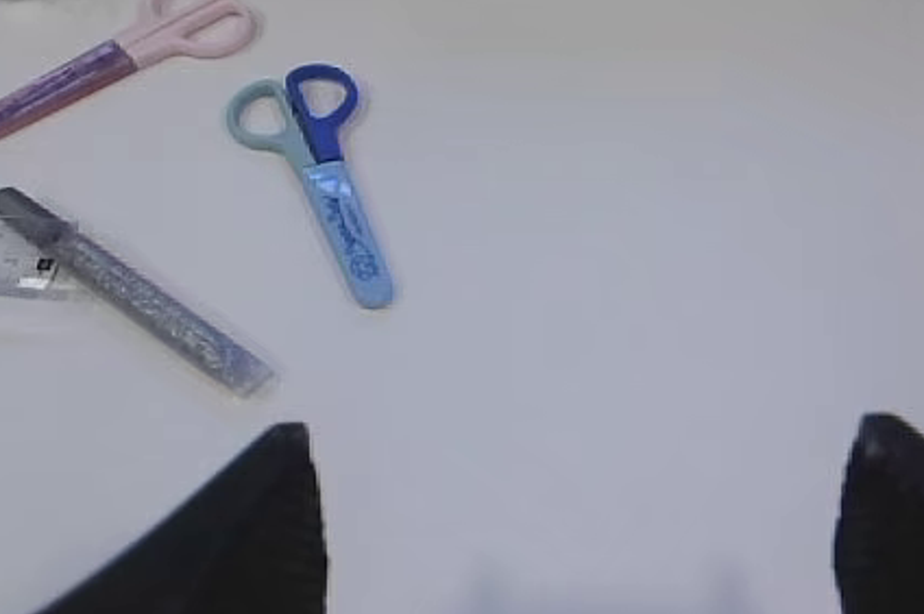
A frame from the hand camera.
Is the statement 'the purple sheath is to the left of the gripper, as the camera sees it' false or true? true
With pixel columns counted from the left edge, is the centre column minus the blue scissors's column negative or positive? positive
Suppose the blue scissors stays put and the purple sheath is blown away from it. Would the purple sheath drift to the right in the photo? no
